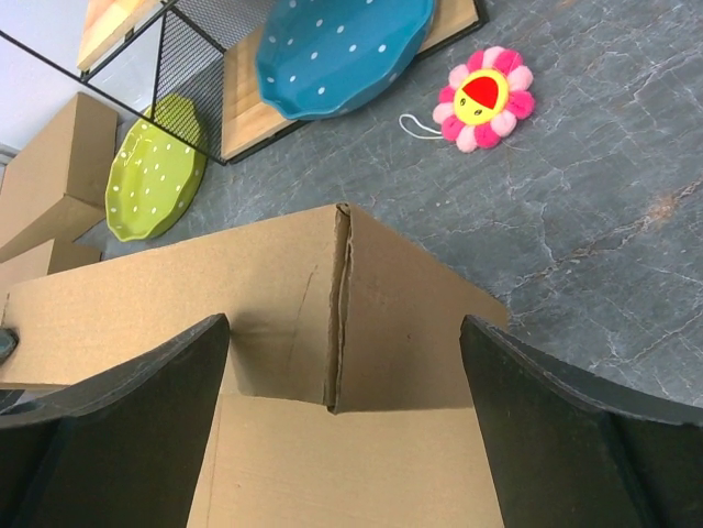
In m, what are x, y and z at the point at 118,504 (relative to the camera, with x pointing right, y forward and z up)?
(-0.043, 0.078, -0.044)

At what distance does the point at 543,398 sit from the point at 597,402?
0.014m

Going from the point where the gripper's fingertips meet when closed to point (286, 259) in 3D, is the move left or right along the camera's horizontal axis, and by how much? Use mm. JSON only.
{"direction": "left", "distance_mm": 19}

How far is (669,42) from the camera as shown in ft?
0.838

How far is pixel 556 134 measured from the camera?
0.918 feet

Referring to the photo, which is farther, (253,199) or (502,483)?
(253,199)

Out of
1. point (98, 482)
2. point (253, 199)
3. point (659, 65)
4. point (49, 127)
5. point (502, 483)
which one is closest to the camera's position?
point (98, 482)

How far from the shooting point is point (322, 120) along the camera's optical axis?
1.347 ft

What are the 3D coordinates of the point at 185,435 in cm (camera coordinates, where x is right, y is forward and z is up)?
(-4.3, 11.0, -4.4)

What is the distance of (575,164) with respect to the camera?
26.9 centimetres

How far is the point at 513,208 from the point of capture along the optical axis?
0.284 metres

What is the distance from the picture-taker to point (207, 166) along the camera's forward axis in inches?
19.78

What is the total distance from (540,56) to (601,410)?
0.302 metres

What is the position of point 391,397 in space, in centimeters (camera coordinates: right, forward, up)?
(1.5, 14.8, -4.6)

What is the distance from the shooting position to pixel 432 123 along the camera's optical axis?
338mm

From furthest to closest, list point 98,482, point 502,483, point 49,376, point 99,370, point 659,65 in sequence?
point 659,65, point 49,376, point 99,370, point 502,483, point 98,482

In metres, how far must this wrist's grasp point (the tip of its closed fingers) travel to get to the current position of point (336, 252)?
0.030

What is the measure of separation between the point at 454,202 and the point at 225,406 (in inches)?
10.42

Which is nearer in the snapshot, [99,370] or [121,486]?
[121,486]

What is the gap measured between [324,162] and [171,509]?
1.084 feet

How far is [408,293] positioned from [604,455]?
0.102 meters

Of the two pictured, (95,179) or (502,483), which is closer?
(502,483)

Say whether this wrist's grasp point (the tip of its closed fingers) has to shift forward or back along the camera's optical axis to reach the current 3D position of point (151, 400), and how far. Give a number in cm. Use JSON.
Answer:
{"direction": "back", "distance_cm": 5.8}

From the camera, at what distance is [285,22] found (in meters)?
0.436

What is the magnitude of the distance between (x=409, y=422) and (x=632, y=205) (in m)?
0.191

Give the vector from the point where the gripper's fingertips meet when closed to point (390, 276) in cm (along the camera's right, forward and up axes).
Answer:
(1.7, 0.6, 1.7)

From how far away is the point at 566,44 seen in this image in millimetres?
292
